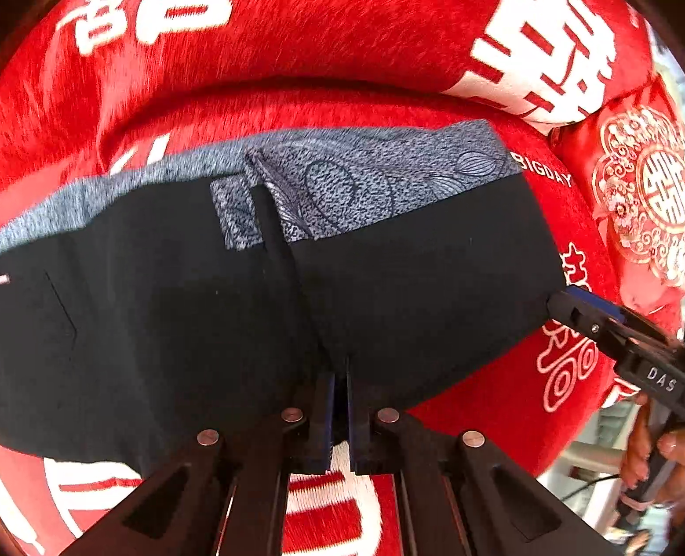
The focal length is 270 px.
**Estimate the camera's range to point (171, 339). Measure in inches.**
4.9 inches.

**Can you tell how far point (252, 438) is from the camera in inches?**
2.5 inches.

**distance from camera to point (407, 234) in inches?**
6.1 inches.

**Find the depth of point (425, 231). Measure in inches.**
6.2 inches.

